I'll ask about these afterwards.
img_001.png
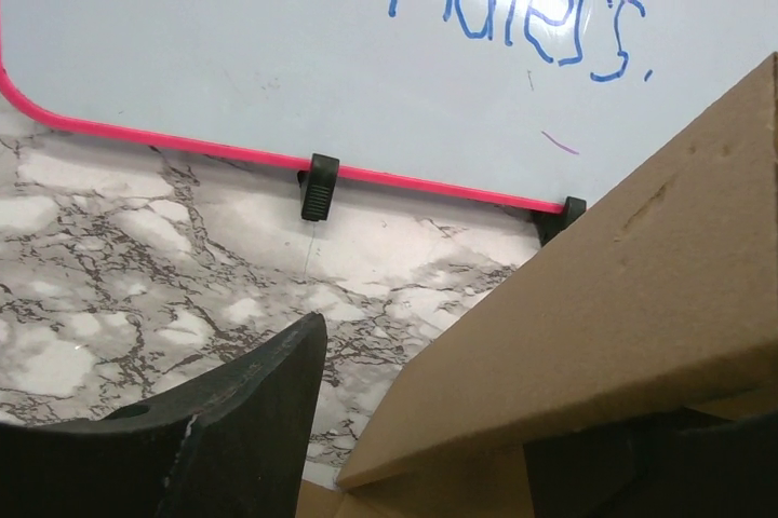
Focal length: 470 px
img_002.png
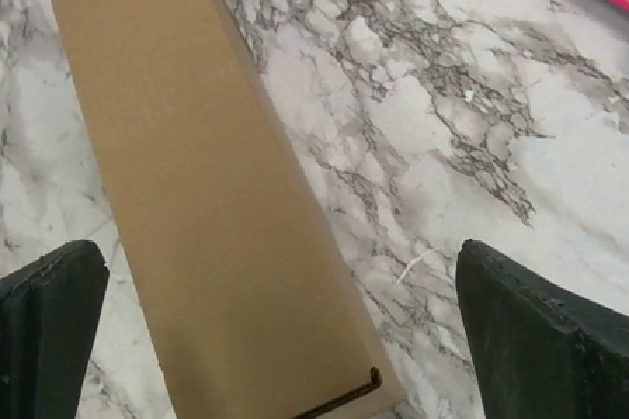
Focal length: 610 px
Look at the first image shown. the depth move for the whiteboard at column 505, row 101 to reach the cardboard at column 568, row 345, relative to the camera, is closer
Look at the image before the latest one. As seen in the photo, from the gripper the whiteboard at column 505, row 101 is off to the right.
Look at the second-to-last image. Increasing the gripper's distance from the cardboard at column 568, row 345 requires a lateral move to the left.
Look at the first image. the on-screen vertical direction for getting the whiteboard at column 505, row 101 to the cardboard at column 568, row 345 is down
